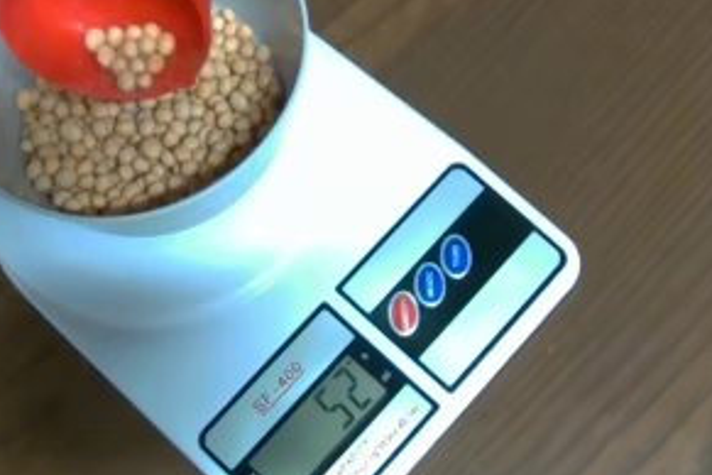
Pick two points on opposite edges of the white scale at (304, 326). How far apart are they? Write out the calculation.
Physical size ≈ 15.1 cm
Edge pixels: (125, 393), (393, 95)
Size in pixels = √((393 − 125)² + (393 − 95)²) = 401 px
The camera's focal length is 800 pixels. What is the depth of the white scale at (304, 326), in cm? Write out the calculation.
Depth = focal length × physical size / size in pixels = 800 × 15.1 / 401 = 30.1 cm
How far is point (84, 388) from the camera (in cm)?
31.1
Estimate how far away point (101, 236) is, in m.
0.28
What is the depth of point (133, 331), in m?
0.29
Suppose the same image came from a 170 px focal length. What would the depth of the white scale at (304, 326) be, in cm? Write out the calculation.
Depth = focal length × physical size / size in pixels = 170 × 15.1 / 401 = 6.4 cm
